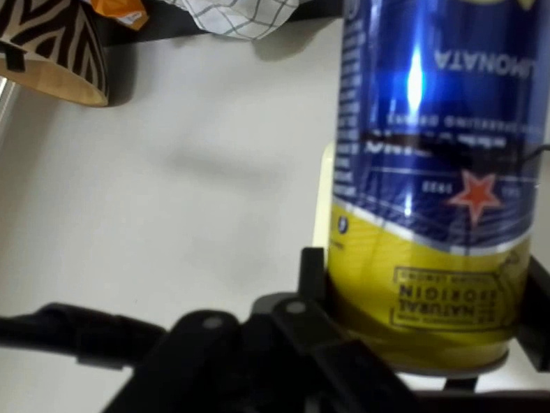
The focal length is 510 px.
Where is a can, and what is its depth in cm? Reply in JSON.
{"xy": [449, 48], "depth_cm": 12.3}
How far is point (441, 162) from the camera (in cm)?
12.6
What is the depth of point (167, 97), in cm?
91.1
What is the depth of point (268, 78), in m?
0.769
